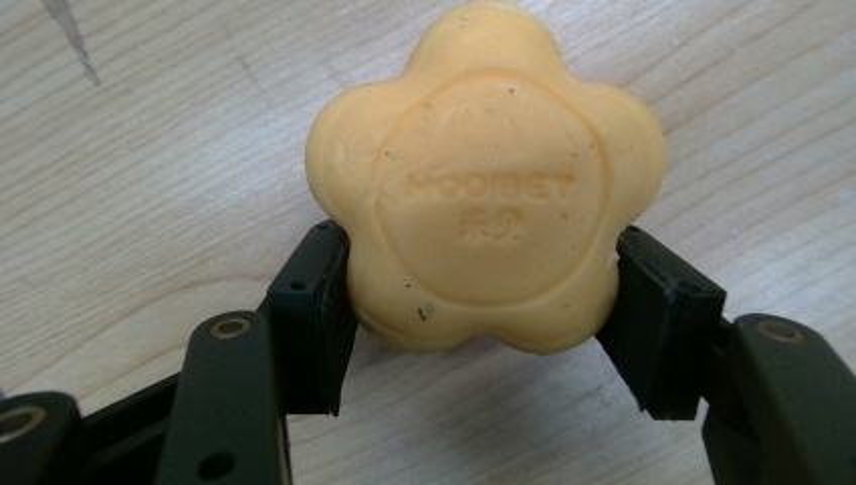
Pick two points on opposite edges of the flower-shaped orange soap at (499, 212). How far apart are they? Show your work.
Real span ≈ 5.6 cm
Edges: (349, 91), (612, 302)
Span in pixels = √((612 - 349)² + (302 - 91)²) = 337 px
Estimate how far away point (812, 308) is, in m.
0.107
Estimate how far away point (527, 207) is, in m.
0.064
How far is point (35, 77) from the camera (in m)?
0.108
